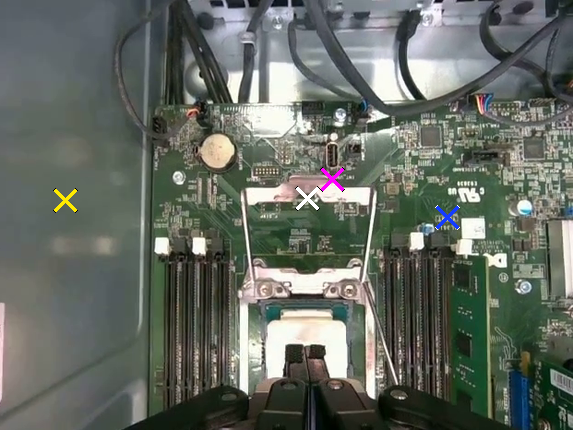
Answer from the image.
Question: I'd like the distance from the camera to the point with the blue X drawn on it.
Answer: Approximately 20.7 cm.

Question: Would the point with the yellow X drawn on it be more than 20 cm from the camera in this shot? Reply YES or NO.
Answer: NO

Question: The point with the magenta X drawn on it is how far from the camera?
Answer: Close to 20.9 cm.

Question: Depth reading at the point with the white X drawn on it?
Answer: It's 20.7 cm away.

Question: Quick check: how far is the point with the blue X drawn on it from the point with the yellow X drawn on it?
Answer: Around 18.9 cm, point to point.

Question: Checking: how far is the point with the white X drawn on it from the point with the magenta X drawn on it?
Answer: That's roughly 1.8 cm.

